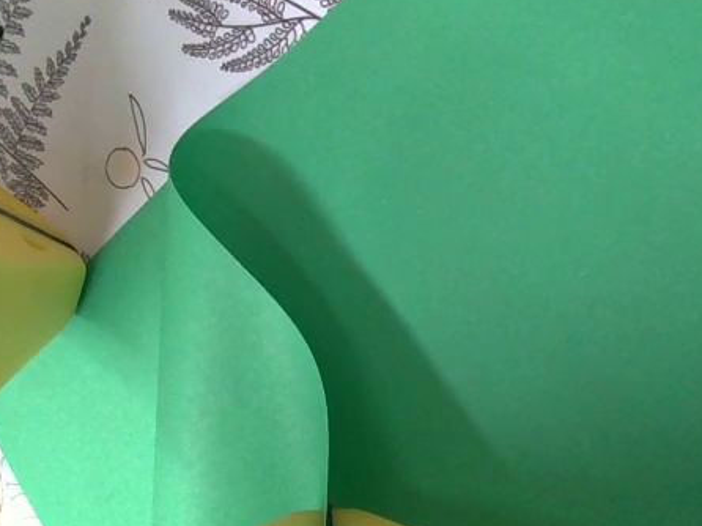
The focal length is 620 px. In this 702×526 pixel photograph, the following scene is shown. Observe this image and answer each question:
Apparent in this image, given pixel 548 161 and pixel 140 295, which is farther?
pixel 140 295

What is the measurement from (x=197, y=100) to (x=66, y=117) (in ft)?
0.10

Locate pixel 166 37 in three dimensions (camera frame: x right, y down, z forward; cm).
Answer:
(-3.4, -4.1, 11.4)

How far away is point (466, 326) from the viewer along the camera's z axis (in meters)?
0.09

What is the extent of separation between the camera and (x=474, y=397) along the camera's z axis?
3.60 inches

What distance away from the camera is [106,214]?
0.12m

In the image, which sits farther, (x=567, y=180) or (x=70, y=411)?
(x=70, y=411)

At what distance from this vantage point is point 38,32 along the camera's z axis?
0.412 feet

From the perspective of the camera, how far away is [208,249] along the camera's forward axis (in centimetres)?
10.3

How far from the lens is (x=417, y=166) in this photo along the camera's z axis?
0.316ft

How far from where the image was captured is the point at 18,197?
0.12m

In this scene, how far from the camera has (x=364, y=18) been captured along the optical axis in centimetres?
10.0

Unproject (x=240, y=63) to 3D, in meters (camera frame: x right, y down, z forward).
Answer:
(-0.019, -0.035, 0.108)

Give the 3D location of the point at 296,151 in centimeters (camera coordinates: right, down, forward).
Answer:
(-0.9, -1.8, 10.3)

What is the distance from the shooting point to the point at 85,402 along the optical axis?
11.9cm

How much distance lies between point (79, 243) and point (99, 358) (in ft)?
0.08

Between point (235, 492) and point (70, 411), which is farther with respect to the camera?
point (70, 411)

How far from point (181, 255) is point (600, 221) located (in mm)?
67

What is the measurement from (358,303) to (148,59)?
0.202 ft

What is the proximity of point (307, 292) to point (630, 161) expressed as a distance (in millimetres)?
51
